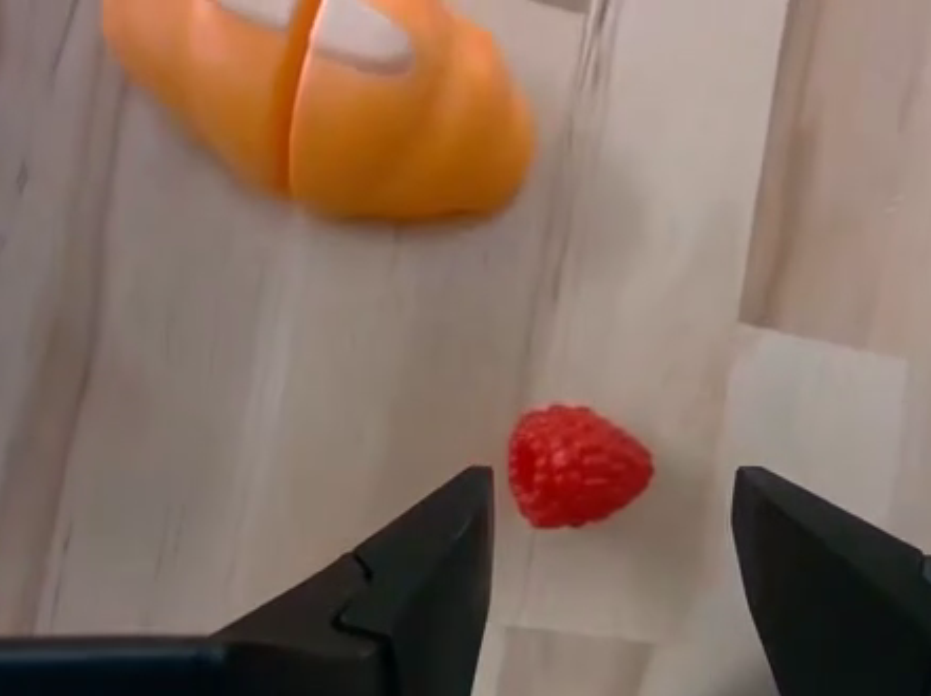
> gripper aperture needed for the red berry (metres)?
About 0.027m.
